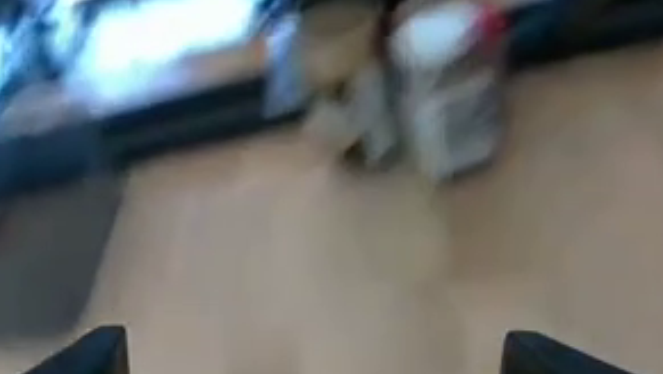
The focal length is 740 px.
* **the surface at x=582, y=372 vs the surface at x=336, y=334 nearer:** the surface at x=582, y=372
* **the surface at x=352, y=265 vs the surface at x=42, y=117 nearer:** the surface at x=352, y=265
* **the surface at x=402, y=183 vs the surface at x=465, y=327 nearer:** the surface at x=465, y=327
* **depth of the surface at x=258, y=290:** 48.2cm
